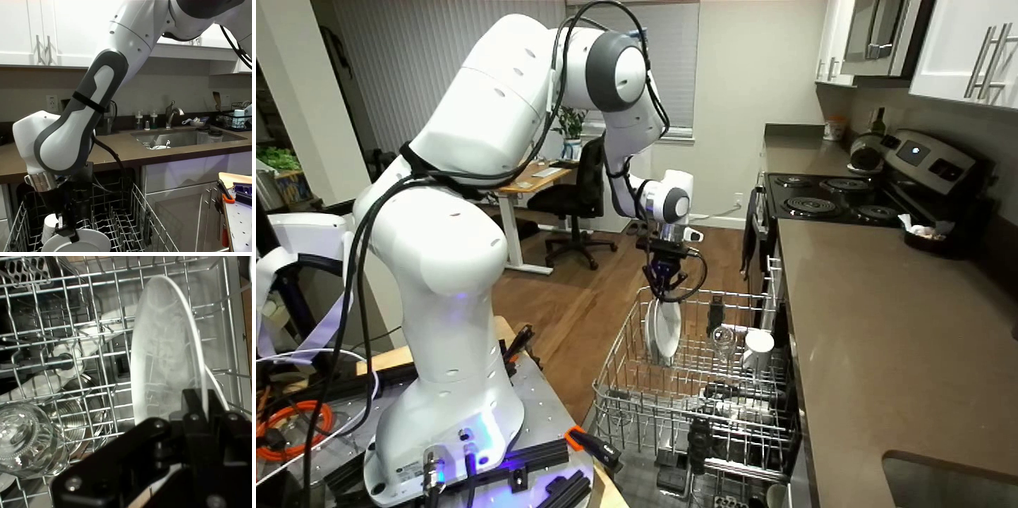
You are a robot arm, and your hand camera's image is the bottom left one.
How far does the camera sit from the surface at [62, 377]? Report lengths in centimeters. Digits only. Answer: 45.4
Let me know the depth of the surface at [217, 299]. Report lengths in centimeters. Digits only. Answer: 78.7
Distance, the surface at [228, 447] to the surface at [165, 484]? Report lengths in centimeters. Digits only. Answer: 4.7
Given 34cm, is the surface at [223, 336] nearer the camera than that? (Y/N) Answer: N.
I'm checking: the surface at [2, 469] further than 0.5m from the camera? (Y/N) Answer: N.
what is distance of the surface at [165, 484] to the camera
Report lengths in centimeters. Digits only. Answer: 8.6
